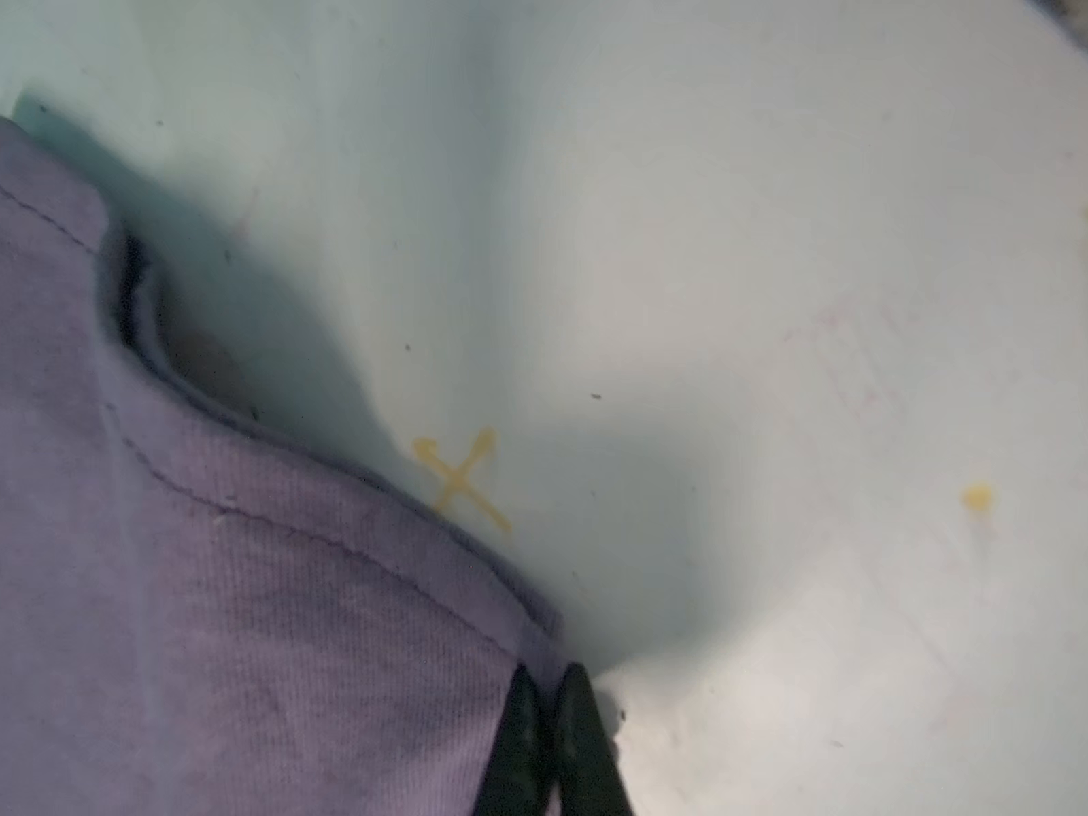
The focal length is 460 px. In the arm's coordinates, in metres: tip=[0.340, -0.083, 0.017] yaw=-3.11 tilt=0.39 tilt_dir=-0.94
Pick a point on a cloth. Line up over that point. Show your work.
Cloth: pixel (73, 548)
Spot straight below the gripper: (548, 658)
Error right in the picture ≈ -0.120 m
Error up in the picture ≈ 0.016 m
Picture right, in the arm's axes = (cos(yaw), sin(yaw)) = (cos(-3.11), sin(-3.11)) = (-1.000, -0.032)
Picture up, in the arm's axes = (-sin(yaw), cos(yaw)) = (0.032, -1.000)
Move = error right * picture right + error up * picture up = -0.120 * (-1.000, -0.032) + 0.016 * (0.032, -1.000) = (0.121, -0.012) m
Goal = tip + move = (0.340, -0.083) + (0.121, -0.012) = (0.461, -0.095) m
Distance to move = sqrt(0.121^2 + (-0.012)^2) = 0.122 m
Lined up before moving (within 0.02 m)? 0.122 >= 0.02, so no
